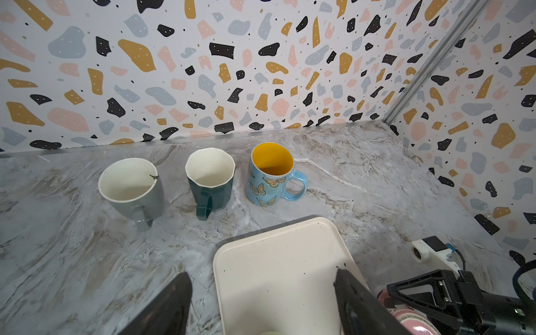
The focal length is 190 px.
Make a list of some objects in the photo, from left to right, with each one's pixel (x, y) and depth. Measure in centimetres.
gray mug: [133, 186]; 33.6 cm
dark green mug: [210, 172]; 38.4 cm
blue butterfly mug: [271, 165]; 41.3 cm
white tray: [282, 280]; 34.9 cm

